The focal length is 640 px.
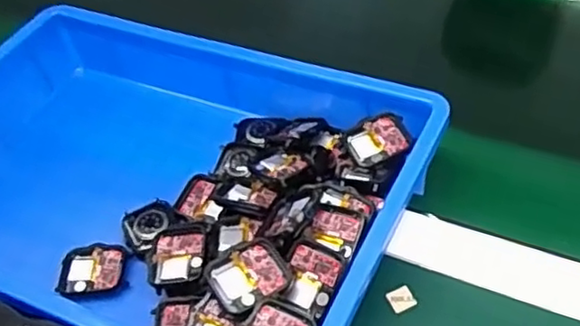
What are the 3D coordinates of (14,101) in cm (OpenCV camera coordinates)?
(-23.6, -5.3, 57.2)

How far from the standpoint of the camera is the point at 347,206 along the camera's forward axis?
1.337ft

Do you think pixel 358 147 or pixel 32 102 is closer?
pixel 358 147

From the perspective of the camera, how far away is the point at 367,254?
1.207ft

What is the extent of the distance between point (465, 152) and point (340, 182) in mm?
184

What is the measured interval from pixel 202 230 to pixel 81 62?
10.18 inches

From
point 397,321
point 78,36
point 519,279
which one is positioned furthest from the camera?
point 78,36

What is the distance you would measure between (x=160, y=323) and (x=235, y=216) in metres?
0.088

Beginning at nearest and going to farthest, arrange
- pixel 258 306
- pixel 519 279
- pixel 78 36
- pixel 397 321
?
pixel 258 306 < pixel 397 321 < pixel 519 279 < pixel 78 36

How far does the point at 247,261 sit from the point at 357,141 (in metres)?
0.121

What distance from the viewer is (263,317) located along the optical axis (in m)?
0.346

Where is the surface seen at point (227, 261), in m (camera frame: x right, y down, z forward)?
(-0.036, 0.057, 0.371)

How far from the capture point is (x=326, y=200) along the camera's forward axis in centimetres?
41.3

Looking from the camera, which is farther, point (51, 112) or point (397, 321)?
point (51, 112)

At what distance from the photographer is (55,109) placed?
0.606 metres

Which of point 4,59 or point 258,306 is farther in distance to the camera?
point 4,59

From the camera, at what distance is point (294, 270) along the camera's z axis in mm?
372

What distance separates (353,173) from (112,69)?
11.70 inches

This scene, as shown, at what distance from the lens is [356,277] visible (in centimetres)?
35.8

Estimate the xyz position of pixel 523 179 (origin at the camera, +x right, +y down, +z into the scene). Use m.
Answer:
(0.197, 0.014, 0.526)

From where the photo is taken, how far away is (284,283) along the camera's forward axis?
0.363 m

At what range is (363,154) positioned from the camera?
0.430 meters

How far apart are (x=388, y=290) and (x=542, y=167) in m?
0.216
